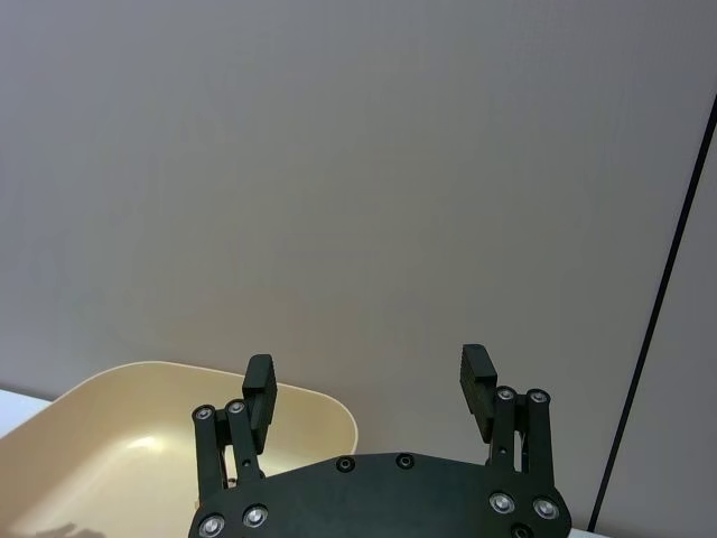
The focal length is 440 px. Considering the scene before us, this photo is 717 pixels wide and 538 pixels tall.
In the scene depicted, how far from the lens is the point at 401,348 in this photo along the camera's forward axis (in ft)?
1.05

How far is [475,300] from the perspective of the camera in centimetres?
28.7

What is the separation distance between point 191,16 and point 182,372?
0.944ft

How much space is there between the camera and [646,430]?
0.28 metres

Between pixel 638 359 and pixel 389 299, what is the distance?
15.9 cm

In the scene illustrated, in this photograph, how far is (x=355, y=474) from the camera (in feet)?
0.36

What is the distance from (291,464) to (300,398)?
6.9 centimetres

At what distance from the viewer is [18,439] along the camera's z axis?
315 mm

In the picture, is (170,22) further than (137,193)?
No

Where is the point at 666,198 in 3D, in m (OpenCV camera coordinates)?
(0.163, -0.037, 0.230)

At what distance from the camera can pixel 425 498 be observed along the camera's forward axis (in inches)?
4.12

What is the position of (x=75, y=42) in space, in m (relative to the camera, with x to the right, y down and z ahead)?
(-0.195, -0.158, 0.303)

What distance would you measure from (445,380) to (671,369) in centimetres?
13.9

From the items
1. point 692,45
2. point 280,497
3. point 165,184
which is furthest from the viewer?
point 165,184

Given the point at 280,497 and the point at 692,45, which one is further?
the point at 692,45

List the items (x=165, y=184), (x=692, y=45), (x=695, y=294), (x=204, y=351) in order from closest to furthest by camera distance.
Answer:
(x=692, y=45)
(x=695, y=294)
(x=165, y=184)
(x=204, y=351)

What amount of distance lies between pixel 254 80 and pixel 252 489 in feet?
0.80

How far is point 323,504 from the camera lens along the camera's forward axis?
0.10 meters

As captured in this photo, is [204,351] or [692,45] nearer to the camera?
[692,45]

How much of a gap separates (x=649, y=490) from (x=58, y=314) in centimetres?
52.1

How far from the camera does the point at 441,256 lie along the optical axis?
282mm

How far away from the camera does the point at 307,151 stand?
28.2 centimetres

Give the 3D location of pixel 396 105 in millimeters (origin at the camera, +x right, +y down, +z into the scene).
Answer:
(23, -95, 256)
